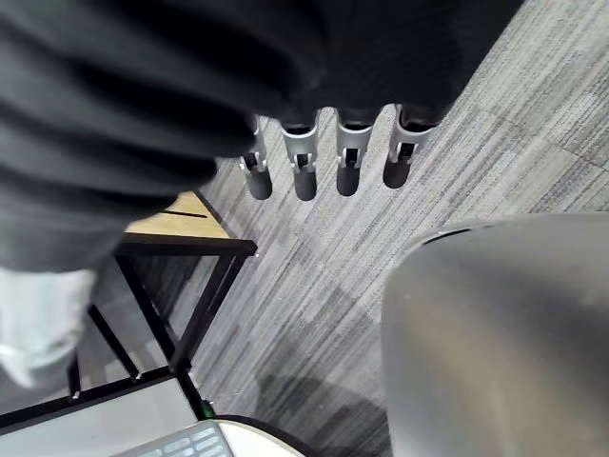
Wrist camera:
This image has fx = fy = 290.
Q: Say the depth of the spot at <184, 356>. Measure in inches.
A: 41.0 inches
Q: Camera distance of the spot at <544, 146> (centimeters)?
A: 50.7 centimeters
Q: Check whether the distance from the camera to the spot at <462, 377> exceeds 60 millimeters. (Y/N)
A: Y
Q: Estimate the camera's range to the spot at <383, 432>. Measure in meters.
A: 0.646 meters
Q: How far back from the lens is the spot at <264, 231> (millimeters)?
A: 877 millimeters
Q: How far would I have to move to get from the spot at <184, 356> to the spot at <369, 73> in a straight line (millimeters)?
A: 1159 millimeters
